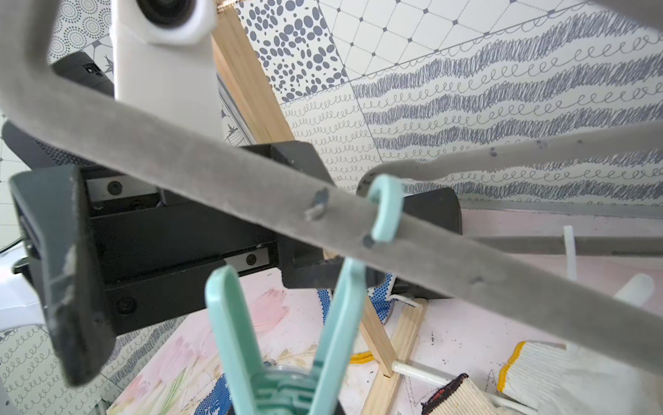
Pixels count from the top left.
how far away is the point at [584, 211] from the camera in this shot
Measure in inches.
21.5in.
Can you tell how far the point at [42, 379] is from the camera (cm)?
58.6cm.
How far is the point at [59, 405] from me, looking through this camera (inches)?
24.0in.
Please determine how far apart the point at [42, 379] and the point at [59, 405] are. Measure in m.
0.075m.
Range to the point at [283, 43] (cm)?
67.1cm.
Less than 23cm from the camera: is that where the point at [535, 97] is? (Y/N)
N.
